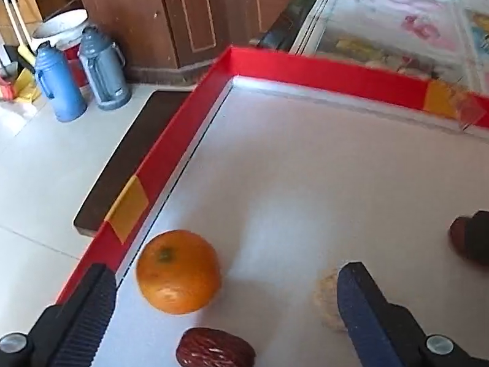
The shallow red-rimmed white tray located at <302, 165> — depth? Its depth is about 185 mm.
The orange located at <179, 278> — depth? Its depth is about 118 mm.
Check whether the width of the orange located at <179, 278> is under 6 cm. Yep.
